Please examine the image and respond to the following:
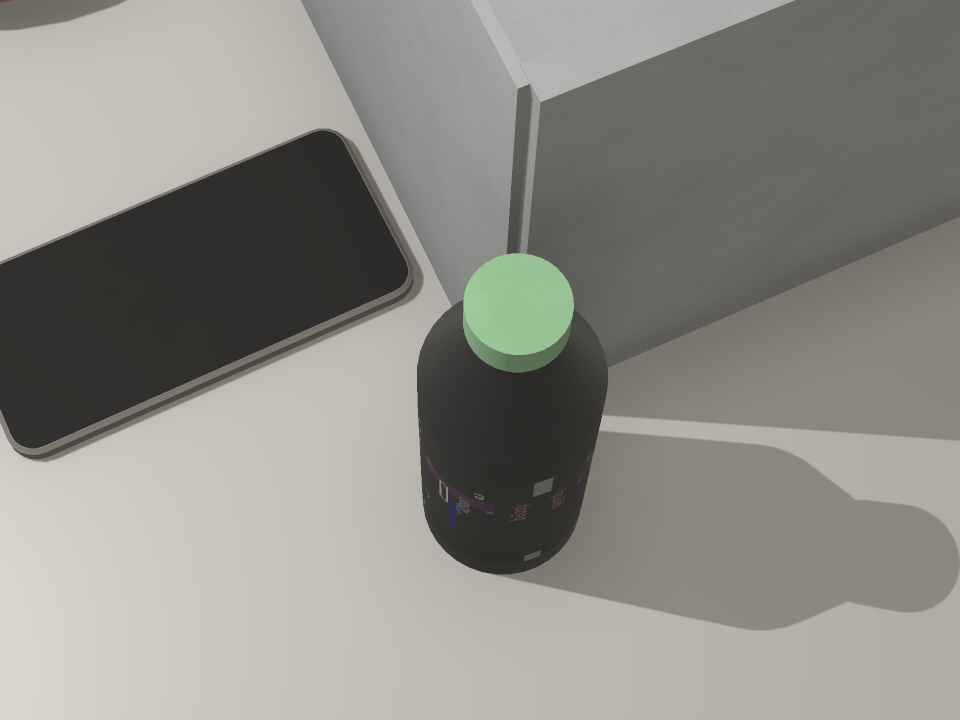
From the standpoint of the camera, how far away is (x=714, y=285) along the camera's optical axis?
0.648 metres

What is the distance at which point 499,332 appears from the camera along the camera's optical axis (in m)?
0.490

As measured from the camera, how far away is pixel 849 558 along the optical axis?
0.653 metres

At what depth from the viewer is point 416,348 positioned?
0.680 metres

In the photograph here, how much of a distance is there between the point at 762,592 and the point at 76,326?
268 millimetres

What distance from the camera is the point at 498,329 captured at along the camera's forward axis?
0.491 m

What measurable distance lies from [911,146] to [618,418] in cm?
14.5

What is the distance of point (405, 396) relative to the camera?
673 millimetres

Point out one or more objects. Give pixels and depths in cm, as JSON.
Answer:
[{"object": "bottle", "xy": [509, 416], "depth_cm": 51.9}]

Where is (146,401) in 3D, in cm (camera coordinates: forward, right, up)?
(66.3, -12.1, -1.5)

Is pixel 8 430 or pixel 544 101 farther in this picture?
pixel 8 430

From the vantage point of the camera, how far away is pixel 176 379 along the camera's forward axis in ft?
2.184

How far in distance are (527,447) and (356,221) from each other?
0.189m

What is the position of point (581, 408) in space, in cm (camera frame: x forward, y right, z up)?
(53.0, 3.0, -1.4)

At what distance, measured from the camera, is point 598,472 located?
2.177 feet

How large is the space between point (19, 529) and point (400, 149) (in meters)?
0.193

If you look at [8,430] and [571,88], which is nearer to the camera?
[571,88]

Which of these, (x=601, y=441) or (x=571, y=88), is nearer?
(x=571, y=88)
